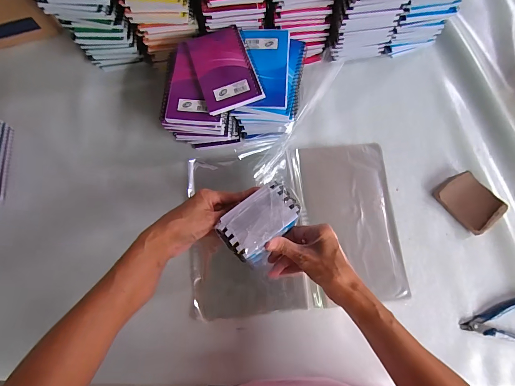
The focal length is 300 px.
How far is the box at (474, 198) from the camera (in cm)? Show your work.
Edge pixels: (447, 178), (495, 223)
Real size ≈ 10.4 cm
Size in the image = √((495 − 447)² + (223 − 178)²) = 66 px
Distance = focal length × real size ÷ size in the image = 300 × 10.4 ÷ 66 = 47.3 cm
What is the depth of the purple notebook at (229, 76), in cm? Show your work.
Edge pixels: (212, 32), (237, 107)
Real size ≈ 11.7 cm
Size in the image = √((237 − 212)² + (107 − 32)²) = 79 px
Distance = focal length × real size ÷ size in the image = 300 × 11.7 ÷ 79 = 44.4 cm
